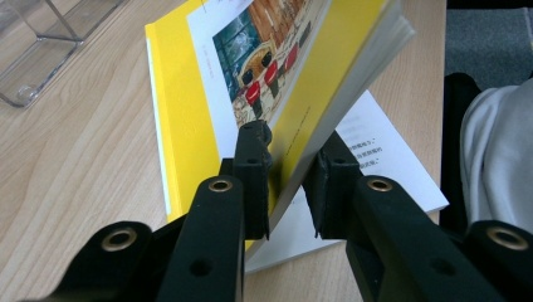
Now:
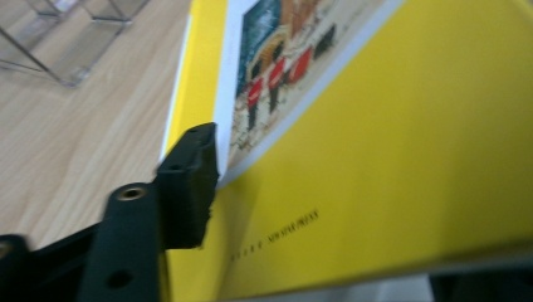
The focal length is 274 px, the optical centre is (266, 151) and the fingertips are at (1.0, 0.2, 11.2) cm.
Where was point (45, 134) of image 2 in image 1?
out of view
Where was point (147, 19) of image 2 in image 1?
[102, 39]
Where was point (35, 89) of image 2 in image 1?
out of view
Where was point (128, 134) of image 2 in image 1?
[95, 152]
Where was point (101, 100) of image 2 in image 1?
[57, 120]
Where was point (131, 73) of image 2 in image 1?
[90, 93]
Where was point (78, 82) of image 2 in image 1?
[27, 102]
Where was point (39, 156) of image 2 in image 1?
out of view
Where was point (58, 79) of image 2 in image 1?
[3, 98]
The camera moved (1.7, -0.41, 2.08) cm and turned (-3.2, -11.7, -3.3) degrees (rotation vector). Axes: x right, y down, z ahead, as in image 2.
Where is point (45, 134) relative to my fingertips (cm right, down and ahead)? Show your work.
Match in image 1: out of view, so can't triangulate
Estimated depth ≈ 20.3 cm
Right of the camera ≈ -16.6 cm
Down from the camera ≈ -1.3 cm
Offset = (right, down, depth) − fingertips = (-16.6, -1.3, 20.3) − (1.0, 0.2, 11.2) = (-17.6, -1.5, 9.1) cm
Between the fingers? no
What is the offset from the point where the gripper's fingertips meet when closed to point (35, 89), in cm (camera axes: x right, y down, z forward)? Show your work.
Match in image 1: out of view, so can't triangulate
Estimated depth ≈ 23.5 cm
Right of the camera ≈ -20.0 cm
Down from the camera ≈ -5.3 cm
Offset = (right, down, depth) − fingertips = (-20.0, -5.3, 23.5) − (1.0, 0.2, 11.2) = (-21.0, -5.5, 12.3) cm
Between the fingers? no
